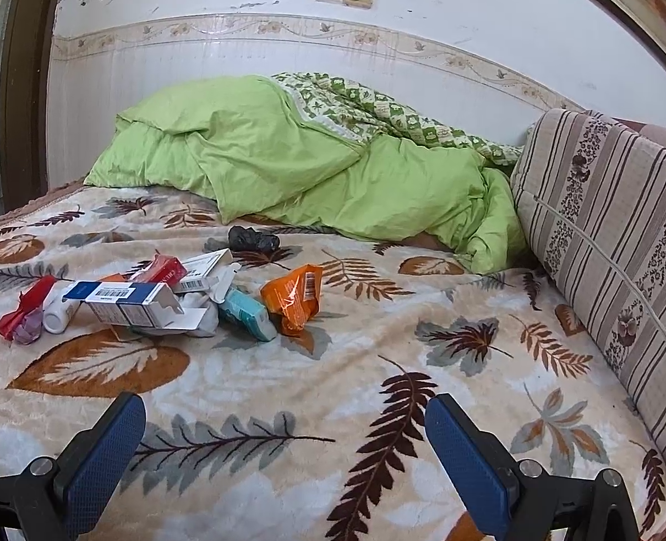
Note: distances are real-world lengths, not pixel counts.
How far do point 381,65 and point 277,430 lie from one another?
104.3 centimetres

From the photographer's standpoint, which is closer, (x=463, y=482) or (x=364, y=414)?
(x=463, y=482)

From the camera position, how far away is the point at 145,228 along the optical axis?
1.860 feet

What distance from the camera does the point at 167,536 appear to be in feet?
0.465

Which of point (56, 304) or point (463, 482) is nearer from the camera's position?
point (463, 482)

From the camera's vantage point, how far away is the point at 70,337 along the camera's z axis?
0.869ft

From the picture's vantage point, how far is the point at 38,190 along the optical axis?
2.853 ft

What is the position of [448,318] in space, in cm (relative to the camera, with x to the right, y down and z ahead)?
(16.8, 6.6, 46.7)

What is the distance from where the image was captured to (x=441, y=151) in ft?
2.580

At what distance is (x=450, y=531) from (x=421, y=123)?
889 millimetres

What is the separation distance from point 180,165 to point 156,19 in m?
0.689

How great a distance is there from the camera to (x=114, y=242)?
44.1 centimetres

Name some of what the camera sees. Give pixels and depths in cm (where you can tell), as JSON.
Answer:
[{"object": "striped cushion", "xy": [622, 257]}, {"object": "orange wrapper", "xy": [294, 296], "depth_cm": 36.5}, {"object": "green duvet", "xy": [291, 164], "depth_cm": 68.6}, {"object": "small dark wad", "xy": [253, 239], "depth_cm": 53.6}]

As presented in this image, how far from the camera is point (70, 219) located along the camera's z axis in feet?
1.780

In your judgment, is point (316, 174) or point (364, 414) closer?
point (364, 414)

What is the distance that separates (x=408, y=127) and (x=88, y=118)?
1.101 m

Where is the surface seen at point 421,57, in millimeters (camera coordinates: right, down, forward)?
(304, -679, 903)

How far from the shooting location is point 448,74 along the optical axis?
924 millimetres
